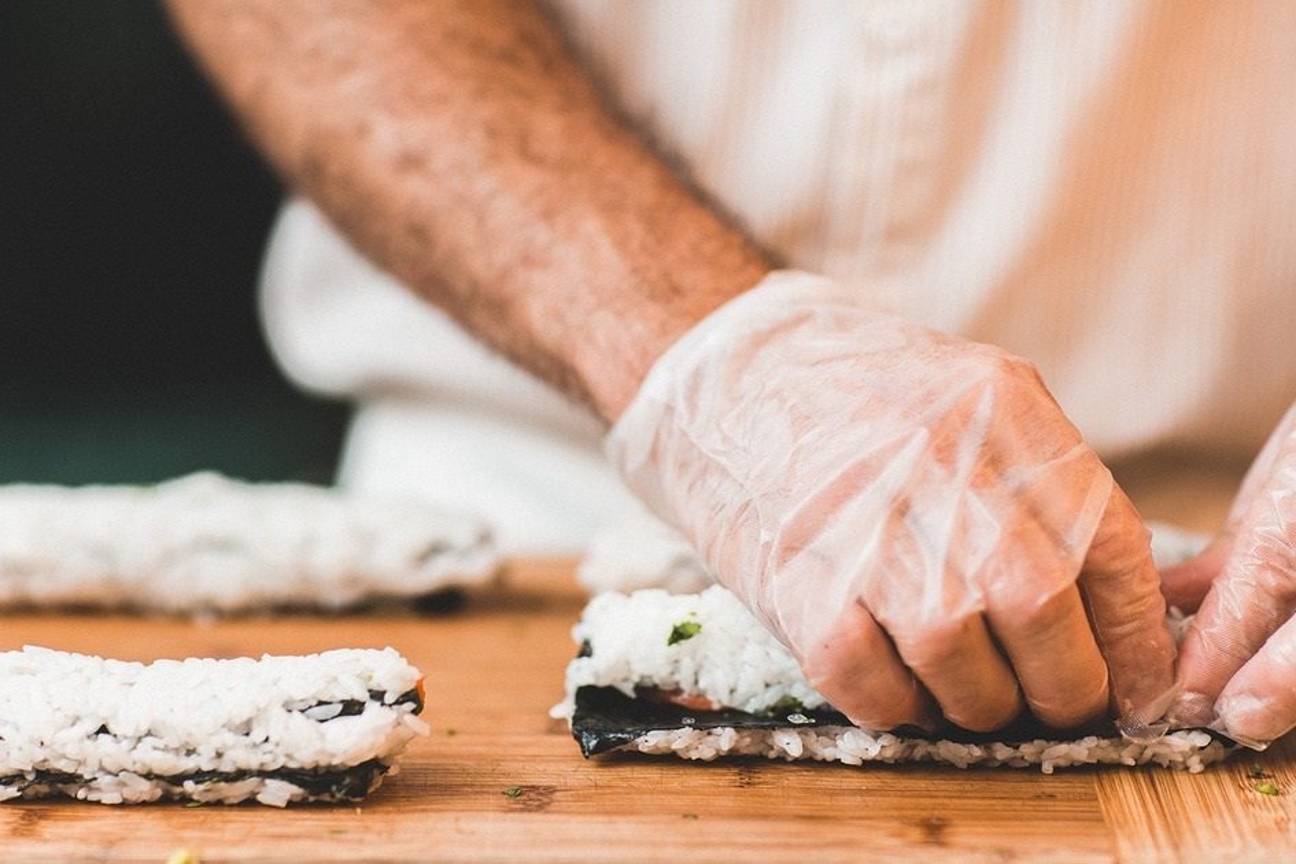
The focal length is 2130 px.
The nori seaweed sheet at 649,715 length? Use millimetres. Roughly 186 mm
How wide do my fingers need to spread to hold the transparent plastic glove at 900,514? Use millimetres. Roughly 100 mm
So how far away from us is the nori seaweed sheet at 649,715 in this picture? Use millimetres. Roughly 609 mm
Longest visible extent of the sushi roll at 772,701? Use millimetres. Roughly 187 mm
